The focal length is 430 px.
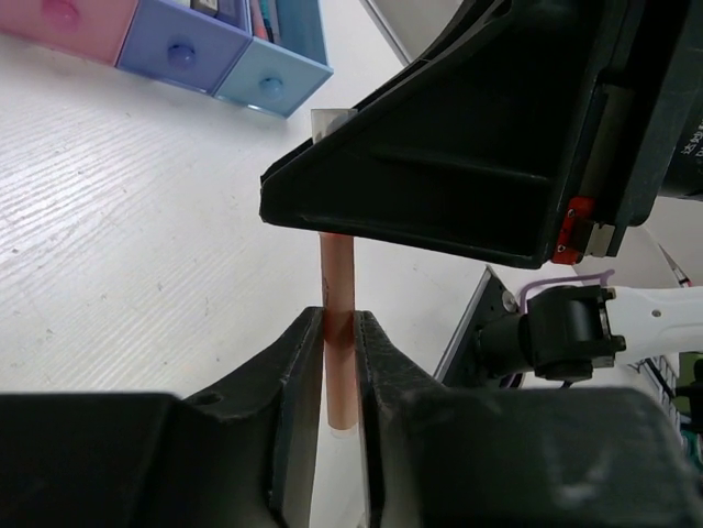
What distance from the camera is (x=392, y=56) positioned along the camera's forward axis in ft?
1.85

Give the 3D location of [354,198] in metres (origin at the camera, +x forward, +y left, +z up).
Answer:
(0.122, 0.000, 0.020)

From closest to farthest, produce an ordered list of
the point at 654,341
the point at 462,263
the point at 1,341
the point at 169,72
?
1. the point at 1,341
2. the point at 169,72
3. the point at 654,341
4. the point at 462,263

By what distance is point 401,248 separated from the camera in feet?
1.52

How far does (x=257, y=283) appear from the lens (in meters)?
0.34

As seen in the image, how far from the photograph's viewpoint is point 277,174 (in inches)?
4.67

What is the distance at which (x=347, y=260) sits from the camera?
14.2cm

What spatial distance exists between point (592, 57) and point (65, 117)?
0.31m

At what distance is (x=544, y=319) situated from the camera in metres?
0.41

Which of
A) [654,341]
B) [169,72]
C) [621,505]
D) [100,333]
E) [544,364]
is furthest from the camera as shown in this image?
[544,364]

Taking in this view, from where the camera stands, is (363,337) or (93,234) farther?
(93,234)

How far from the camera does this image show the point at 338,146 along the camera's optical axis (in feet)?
0.38

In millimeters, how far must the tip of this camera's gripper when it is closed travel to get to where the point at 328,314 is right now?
3

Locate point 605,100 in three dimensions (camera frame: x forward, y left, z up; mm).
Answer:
(108, -64, 43)

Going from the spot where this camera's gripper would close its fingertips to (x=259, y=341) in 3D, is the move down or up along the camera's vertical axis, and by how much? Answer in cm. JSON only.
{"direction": "down", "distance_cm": 3.8}

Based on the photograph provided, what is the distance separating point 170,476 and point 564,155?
0.11 m

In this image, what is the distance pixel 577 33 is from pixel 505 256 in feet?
0.19

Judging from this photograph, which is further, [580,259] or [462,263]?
[462,263]

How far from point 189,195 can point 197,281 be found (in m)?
0.07

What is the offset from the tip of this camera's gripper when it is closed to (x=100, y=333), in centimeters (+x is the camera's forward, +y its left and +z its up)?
(11.3, 15.1, -2.3)

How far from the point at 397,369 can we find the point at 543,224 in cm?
6.0

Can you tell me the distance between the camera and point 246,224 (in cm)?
35.0

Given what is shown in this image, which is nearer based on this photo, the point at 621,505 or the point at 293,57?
the point at 621,505

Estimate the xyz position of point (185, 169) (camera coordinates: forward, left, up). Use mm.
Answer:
(328, 130, 77)

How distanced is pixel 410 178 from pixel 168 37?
26.6 centimetres

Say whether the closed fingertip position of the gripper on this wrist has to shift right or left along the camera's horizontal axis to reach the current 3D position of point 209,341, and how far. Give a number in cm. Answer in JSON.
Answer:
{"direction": "left", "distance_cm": 9.7}

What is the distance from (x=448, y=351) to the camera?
465 mm
